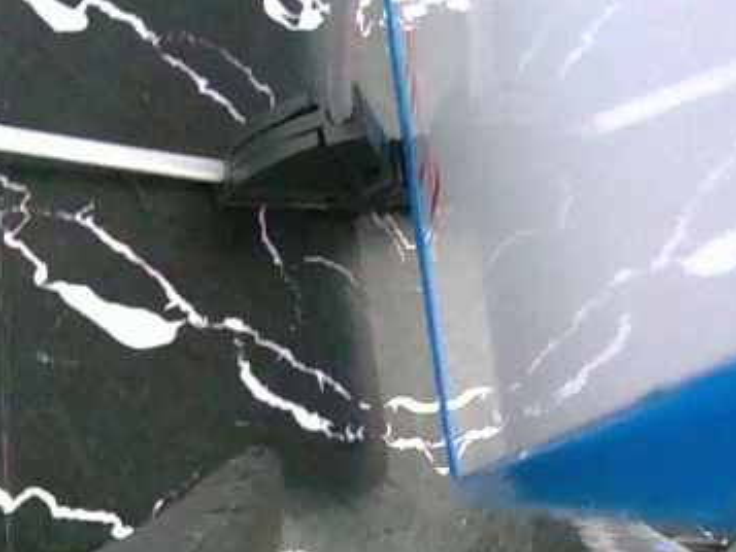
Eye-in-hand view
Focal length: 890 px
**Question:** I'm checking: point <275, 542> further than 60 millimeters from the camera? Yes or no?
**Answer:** yes

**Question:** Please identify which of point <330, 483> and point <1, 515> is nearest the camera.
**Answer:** point <1, 515>

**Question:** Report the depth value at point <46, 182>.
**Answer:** 191 millimeters

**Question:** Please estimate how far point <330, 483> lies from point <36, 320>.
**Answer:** 74 millimeters

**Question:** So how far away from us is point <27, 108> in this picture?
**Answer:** 194 millimeters

